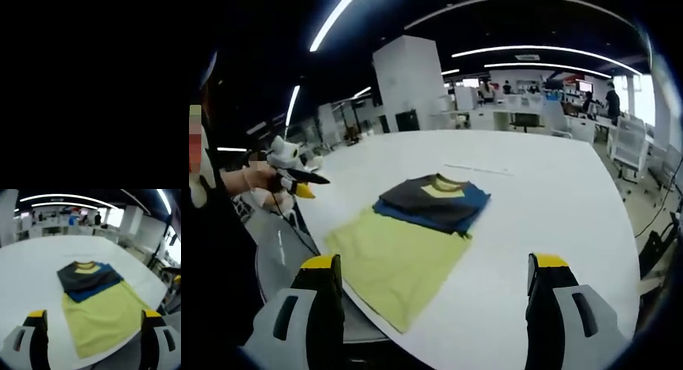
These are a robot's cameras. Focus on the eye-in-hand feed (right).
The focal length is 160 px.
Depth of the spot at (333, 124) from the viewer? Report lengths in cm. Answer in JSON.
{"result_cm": 474}
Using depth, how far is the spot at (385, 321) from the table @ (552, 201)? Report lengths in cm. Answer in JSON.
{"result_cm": 48}
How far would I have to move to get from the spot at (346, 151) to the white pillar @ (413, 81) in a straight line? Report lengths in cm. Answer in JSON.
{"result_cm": 215}
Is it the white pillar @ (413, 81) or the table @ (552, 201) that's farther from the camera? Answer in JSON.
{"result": "white pillar"}
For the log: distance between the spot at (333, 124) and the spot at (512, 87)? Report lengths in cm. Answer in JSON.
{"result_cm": 678}
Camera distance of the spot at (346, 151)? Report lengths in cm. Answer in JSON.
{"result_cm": 143}
